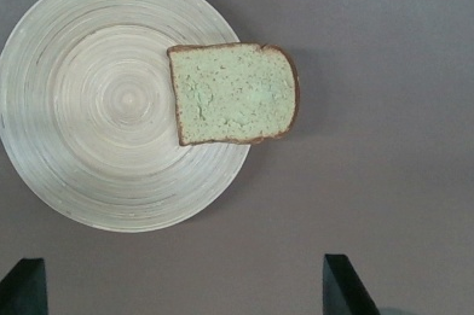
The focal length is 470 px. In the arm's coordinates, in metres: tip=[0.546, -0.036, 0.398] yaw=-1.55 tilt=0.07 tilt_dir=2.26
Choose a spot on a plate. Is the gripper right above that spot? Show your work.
Plate: pixel (86, 101)
Where the gripper would land: (224, 102)
Offset right in the picture ~ -0.168 m
Offset up in the picture ~ -0.003 m
Picture right, in the arm's axes = (cos(yaw), sin(yaw)) = (cos(-1.55), sin(-1.55)) = (0.021, -1.000)
Picture up, in the arm's axes = (-sin(yaw), cos(yaw)) = (1.000, 0.021)
Move = offset right * picture right + offset up * picture up = -0.168 * (0.021, -1.000) + (-0.003) * (1.000, 0.021) = (-0.007, 0.168) m
Target = tip + move = (0.546, -0.036) + (-0.007, 0.168) = (0.539, 0.132) m
Length of the move = sqrt((-0.007)**2 + 0.168**2) = 0.168 m
Lined up (within 0.02 m)? 0.168 >= 0.02, so no
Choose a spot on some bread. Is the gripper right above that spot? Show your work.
Bread: pixel (233, 94)
Where the gripper would land: (224, 102)
Offset right in the picture ~ 0.010 m
Offset up in the picture ~ 0.010 m
Picture right, in the arm's axes = (cos(yaw), sin(yaw)) = (cos(-1.55), sin(-1.55)) = (0.021, -1.000)
Picture up, in the arm's axes = (-sin(yaw), cos(yaw)) = (1.000, 0.021)
Move = offset right * picture right + offset up * picture up = 0.010 * (0.021, -1.000) + 0.010 * (1.000, 0.021) = (0.010, -0.010) m
Target = tip + move = (0.546, -0.036) + (0.010, -0.010) = (0.556, -0.046) m
Length of the move = sqrt(0.010**2 + (-0.010)**2) = 0.014 m
Lined up (within 0.02 m)? 0.014 < 0.02, so yes
